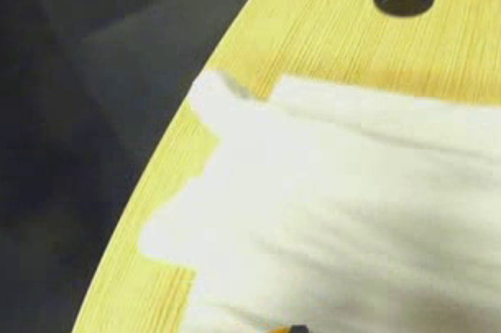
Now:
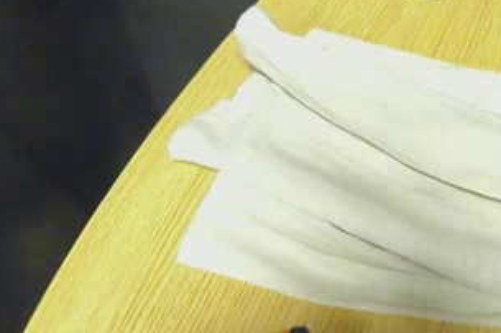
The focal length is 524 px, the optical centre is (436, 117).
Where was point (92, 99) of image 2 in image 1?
[69, 157]
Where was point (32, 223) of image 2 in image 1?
[33, 290]
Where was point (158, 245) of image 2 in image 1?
out of view
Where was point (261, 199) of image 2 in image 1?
[251, 294]
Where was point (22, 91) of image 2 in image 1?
out of view
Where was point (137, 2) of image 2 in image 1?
[93, 52]
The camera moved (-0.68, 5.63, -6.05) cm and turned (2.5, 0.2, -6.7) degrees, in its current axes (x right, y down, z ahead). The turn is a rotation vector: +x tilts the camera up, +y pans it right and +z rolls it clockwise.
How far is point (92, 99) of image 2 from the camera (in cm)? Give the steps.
In image 1: (69, 157)
Lens distortion: too large to triangulate
Depth by eye ≈ 62.0 cm
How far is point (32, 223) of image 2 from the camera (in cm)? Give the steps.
In image 1: (33, 290)
Lens distortion: too large to triangulate
Depth by eye ≈ 59.8 cm
